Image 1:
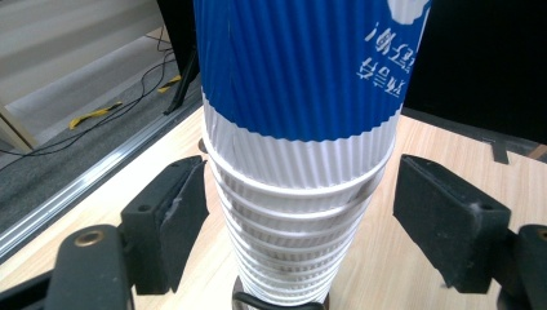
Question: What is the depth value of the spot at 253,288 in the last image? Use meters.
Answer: The camera sees the spot at 253,288 in the last image at a depth of 0.184 m.

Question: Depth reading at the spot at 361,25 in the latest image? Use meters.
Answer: The image puts the spot at 361,25 in the latest image at a depth of 0.064 m.

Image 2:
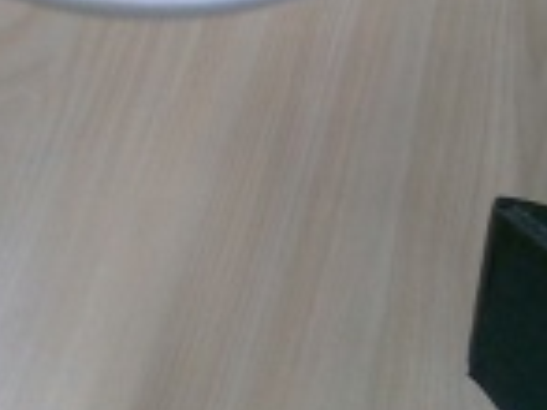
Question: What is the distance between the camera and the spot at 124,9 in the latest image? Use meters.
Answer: The camera depth at the spot at 124,9 in the latest image is 0.094 m.

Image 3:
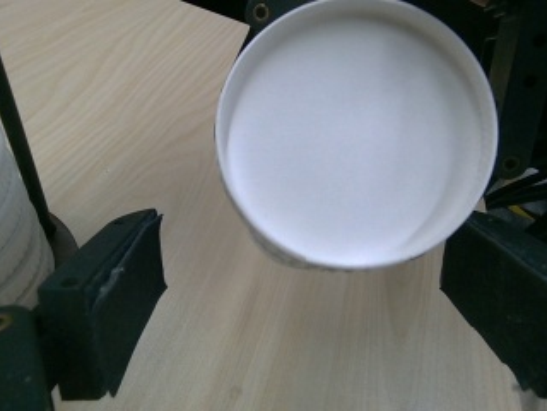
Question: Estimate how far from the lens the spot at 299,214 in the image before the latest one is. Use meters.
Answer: Along the camera's viewing axis, the spot at 299,214 in the image before the latest one is 0.259 m out.

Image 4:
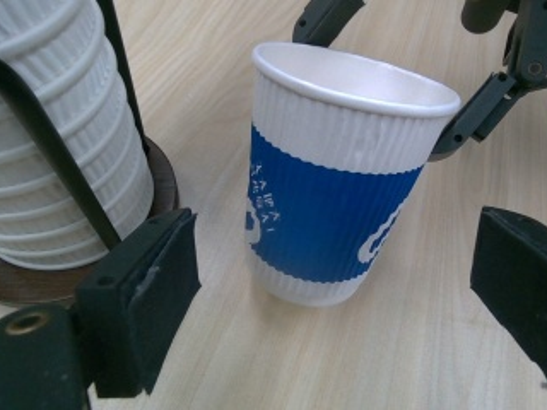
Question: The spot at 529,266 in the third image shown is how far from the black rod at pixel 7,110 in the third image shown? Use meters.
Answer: The vector from the black rod at pixel 7,110 in the third image shown to the spot at 529,266 in the third image shown has a length of 0.168 m.

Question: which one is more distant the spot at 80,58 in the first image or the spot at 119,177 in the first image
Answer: Comparing the spot at 119,177 in the first image and the spot at 80,58 in the first image, the more distant object is the spot at 80,58 in the first image.

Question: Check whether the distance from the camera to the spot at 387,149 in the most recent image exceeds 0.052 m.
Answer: Yes

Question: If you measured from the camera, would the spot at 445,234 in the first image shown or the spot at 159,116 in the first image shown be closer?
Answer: In the comparison between the spot at 445,234 in the first image shown and the spot at 159,116 in the first image shown, the closer to the camera is the spot at 445,234 in the first image shown.

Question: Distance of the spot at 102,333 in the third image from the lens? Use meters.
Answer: The camera depth at the spot at 102,333 in the third image is 0.064 m.

